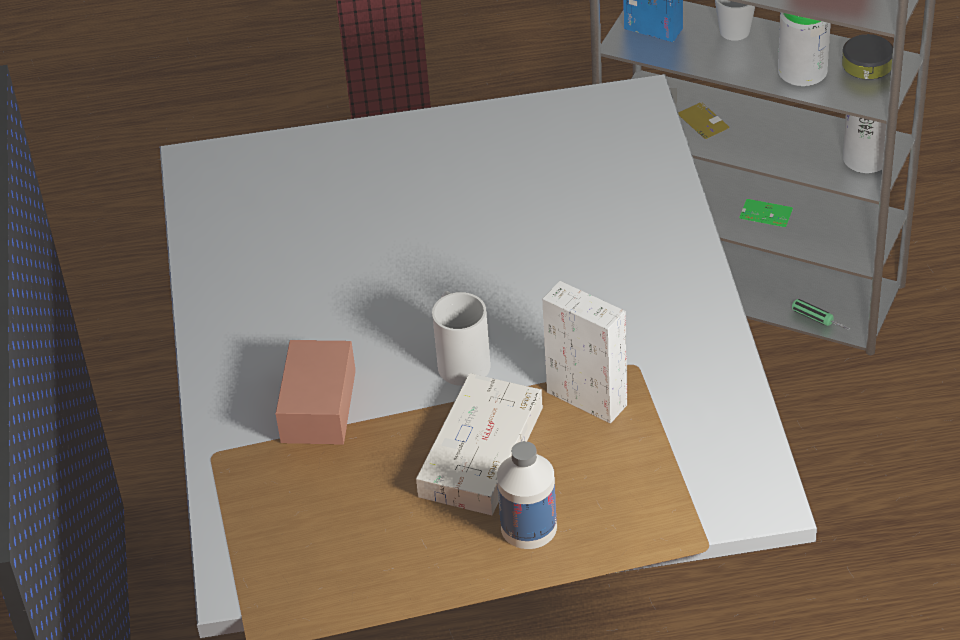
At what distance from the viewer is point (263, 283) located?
10.251ft

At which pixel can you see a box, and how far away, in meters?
(585, 351), 2.839 meters

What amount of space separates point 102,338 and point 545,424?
1.506m

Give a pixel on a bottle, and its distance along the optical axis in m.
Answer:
(526,498), 2.700 m

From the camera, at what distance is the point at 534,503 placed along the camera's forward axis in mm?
2708

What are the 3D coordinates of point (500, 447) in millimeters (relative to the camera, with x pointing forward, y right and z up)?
(2838, 26, -160)

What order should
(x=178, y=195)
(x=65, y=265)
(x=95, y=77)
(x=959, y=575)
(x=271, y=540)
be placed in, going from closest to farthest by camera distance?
(x=271, y=540), (x=178, y=195), (x=959, y=575), (x=65, y=265), (x=95, y=77)

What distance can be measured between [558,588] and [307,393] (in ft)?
3.165

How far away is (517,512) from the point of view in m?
2.721

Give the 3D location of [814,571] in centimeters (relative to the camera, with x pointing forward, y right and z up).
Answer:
(371.6, 54.9, -41.3)

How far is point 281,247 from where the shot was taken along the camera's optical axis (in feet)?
10.412

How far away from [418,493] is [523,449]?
19.9 cm

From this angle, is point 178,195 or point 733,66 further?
point 733,66

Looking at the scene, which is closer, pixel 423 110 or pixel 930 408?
pixel 423 110

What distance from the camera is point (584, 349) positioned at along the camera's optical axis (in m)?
2.837

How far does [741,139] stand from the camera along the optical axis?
3.933 meters

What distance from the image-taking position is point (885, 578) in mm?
3697

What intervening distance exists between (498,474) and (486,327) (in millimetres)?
273

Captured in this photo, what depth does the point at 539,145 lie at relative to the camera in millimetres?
3294
